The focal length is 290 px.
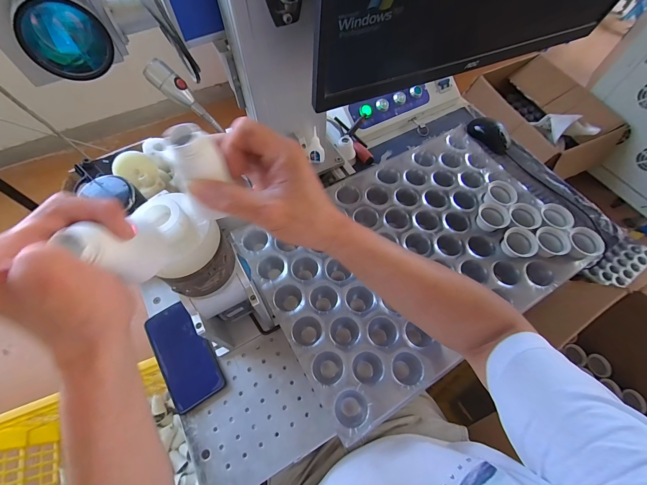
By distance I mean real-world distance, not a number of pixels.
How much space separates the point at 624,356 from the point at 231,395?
3.249ft

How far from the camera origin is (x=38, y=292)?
0.492ft

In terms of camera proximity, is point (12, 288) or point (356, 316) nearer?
point (12, 288)

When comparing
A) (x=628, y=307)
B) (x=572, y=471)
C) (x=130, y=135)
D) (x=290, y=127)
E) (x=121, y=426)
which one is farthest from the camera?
(x=130, y=135)

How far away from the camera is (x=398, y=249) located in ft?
0.953

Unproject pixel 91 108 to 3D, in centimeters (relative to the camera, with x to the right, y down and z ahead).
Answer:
(-140.2, -81.0, 177.4)

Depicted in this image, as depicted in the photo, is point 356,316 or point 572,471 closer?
point 572,471

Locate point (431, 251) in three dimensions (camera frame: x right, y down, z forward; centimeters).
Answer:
(19.0, 1.5, 51.9)

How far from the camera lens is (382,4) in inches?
11.93

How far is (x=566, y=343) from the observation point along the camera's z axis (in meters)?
0.799

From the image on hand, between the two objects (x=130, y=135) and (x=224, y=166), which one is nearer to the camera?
(x=224, y=166)

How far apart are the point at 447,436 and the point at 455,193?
1.470 feet

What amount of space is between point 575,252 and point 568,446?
0.398 m

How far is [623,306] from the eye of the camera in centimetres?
69.7

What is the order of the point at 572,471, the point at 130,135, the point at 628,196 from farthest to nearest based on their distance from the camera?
1. the point at 130,135
2. the point at 628,196
3. the point at 572,471

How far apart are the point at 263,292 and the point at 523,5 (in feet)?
2.471

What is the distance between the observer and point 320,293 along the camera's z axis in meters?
0.478

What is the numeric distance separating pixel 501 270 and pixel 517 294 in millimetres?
54

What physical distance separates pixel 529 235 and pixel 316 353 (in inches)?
16.62

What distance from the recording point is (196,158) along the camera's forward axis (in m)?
0.203

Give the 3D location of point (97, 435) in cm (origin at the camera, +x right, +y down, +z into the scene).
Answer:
(-14.5, 12.4, 18.9)

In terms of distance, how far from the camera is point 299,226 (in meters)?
0.230

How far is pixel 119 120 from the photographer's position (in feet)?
6.167
